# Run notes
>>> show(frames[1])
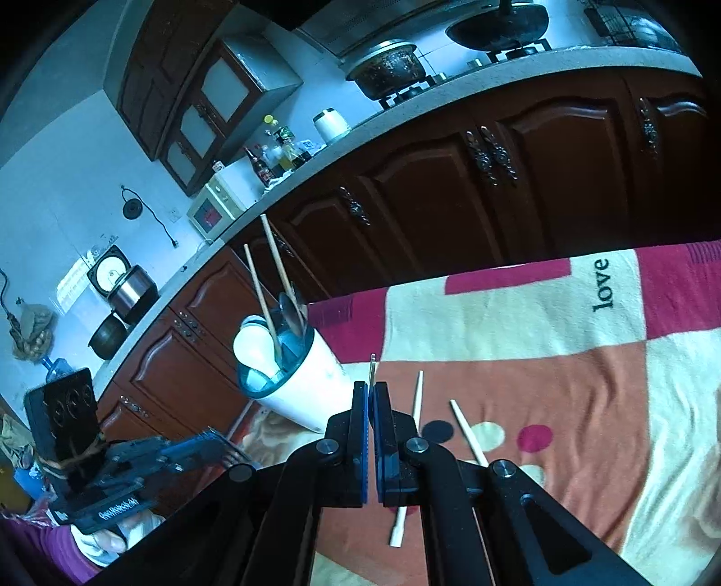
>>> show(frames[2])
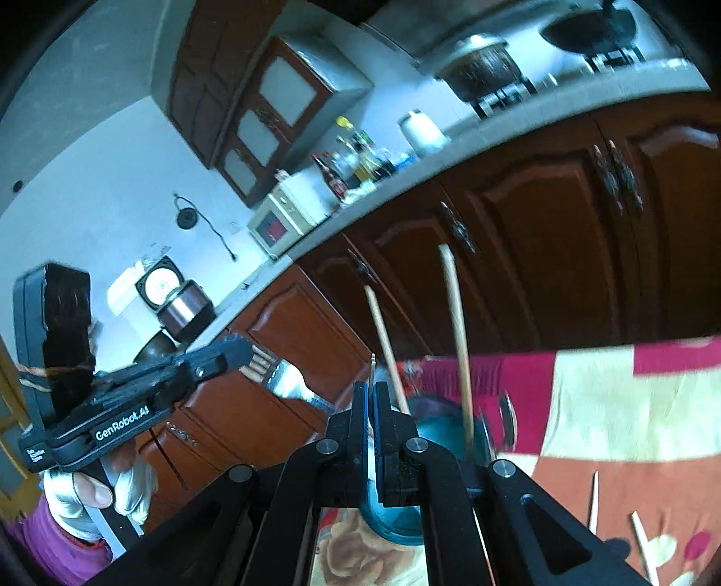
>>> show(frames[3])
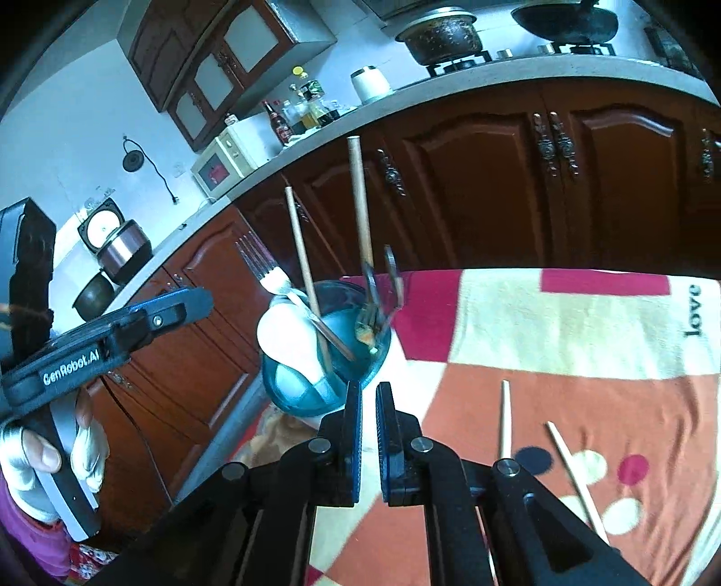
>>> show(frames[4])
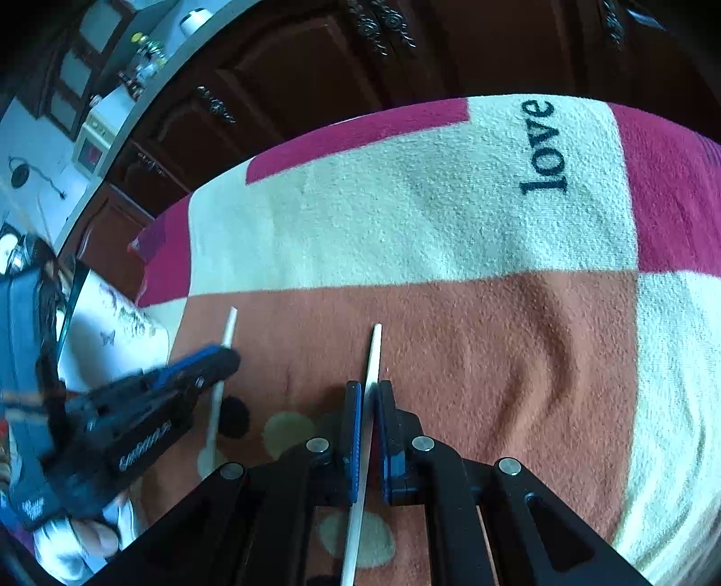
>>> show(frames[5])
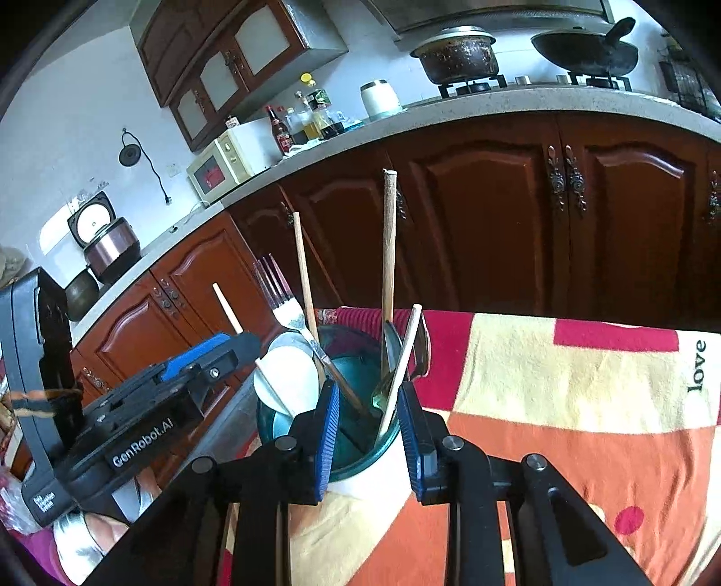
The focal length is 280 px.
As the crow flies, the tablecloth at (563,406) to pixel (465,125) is 53.6 cm.
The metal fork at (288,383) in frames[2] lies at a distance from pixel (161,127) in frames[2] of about 222.5 cm.
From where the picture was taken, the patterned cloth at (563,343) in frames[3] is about 22.8 cm away.
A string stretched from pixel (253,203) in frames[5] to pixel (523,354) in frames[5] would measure 101.3 cm.
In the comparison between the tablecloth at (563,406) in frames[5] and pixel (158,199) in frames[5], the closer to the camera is the tablecloth at (563,406) in frames[5].
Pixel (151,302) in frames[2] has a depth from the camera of 111.9 cm.
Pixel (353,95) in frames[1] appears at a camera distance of 95.1 cm.
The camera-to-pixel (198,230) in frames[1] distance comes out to 152.1 cm.
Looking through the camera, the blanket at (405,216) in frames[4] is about 14.0 cm away.
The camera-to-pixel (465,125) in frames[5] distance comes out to 43.9 cm.
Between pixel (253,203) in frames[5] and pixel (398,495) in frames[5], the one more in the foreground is pixel (398,495) in frames[5].
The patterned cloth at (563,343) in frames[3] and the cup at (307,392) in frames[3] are 25.8 cm apart.
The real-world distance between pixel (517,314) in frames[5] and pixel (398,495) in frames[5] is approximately 66.2 cm.
